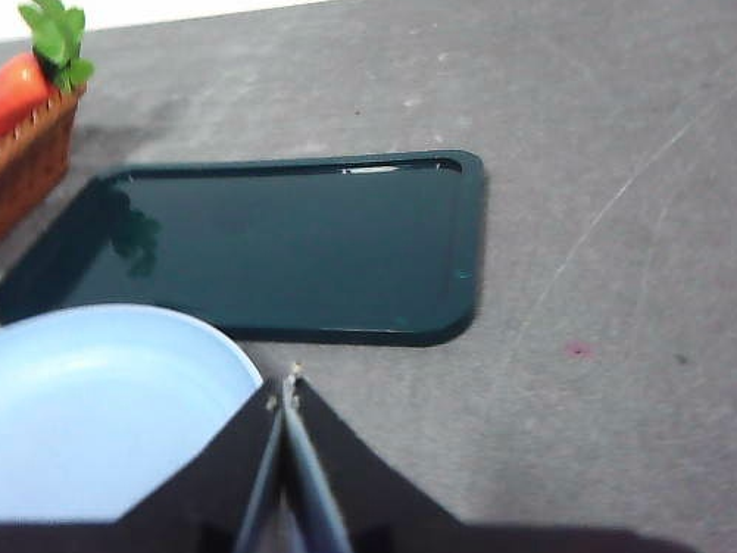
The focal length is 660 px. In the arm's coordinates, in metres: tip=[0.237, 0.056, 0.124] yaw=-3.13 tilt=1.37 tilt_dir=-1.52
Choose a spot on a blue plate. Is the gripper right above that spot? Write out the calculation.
Blue plate: at (58, 416)
Where the gripper would land: below the picture
Error right in the picture ≈ -0.125 m
Error up in the picture ≈ 0.121 m
Picture right, in the arm's axes = (cos(yaw), sin(yaw)) = (cos(-3.13), sin(-3.13)) = (-1.000, -0.012)
Picture up, in the arm's axes = (-sin(yaw), cos(yaw)) = (0.012, -1.000)
Move = error right * picture right + error up * picture up = -0.125 * (-1.000, -0.012) + 0.121 * (0.012, -1.000) = (0.126, -0.119) m
Target = tip + move = (0.237, 0.056) + (0.126, -0.119) = (0.363, -0.063) m
Distance to move = sqrt(0.126^2 + (-0.119)^2) = 0.173 m
Lined up (within 0.02 m)? 0.173 >= 0.02, so no
